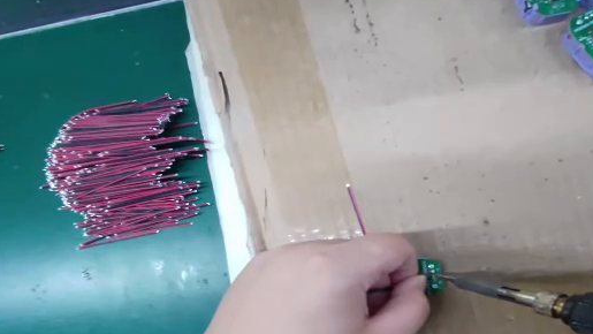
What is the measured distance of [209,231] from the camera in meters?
0.233

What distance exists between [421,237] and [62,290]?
0.797ft

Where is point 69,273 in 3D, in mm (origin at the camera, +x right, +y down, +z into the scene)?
(-152, 95, 250)

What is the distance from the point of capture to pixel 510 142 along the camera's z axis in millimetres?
194

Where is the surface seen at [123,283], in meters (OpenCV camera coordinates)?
(-0.114, 0.101, 0.237)

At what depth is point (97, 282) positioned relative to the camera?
242 millimetres

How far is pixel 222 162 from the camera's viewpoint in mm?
238

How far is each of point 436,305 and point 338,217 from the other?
86 mm

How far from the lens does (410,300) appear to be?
0.139 meters

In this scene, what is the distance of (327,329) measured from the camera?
4.40 inches

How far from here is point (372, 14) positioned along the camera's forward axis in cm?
23.8

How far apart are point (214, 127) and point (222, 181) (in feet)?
0.146

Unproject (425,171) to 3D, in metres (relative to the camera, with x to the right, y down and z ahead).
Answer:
(0.072, 0.002, 0.201)

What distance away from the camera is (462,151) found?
0.655 ft

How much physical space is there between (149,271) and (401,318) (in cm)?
17.3

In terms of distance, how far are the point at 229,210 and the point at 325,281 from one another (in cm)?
12.0

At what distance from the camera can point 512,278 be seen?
16.6 cm
